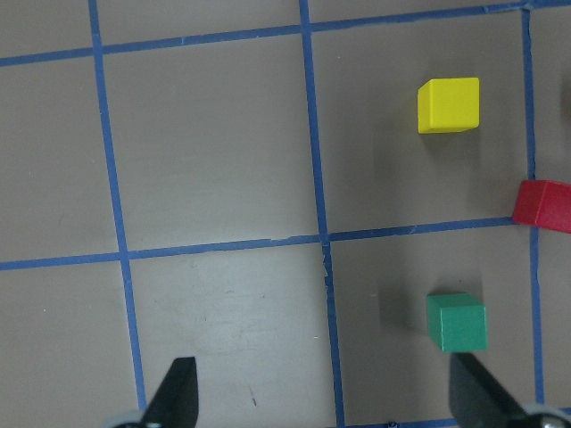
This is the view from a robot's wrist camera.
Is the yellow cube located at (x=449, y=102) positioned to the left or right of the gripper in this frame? right
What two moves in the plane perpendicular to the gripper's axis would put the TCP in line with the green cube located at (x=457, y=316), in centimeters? 16.5 cm right, 8.0 cm down
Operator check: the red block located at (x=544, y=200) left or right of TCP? right
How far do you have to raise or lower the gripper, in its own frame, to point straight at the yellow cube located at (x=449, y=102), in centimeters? 14.2 cm up
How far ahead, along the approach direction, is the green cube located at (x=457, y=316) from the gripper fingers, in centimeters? 27.2 cm
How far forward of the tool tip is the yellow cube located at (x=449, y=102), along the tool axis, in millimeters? 277 mm
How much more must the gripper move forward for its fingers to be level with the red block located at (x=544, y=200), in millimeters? 273 mm
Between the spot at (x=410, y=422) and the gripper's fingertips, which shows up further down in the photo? the spot at (x=410, y=422)
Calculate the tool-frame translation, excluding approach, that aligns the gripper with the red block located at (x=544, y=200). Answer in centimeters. 25.0 cm right, 4.3 cm up
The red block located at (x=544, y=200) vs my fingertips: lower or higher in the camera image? higher
